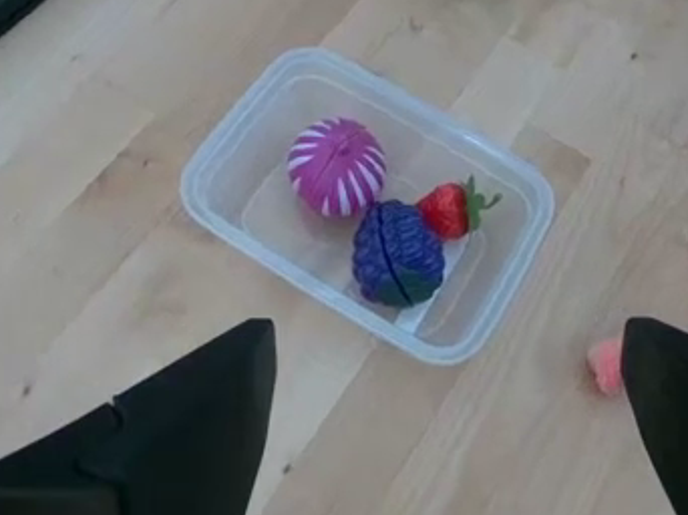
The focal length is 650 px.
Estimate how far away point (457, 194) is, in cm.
36.4
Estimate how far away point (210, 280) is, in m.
0.362
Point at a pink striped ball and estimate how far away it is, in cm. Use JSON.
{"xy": [334, 155], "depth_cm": 35.0}
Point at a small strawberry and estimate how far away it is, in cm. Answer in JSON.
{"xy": [451, 206], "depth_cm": 36.1}
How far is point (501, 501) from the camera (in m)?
0.336
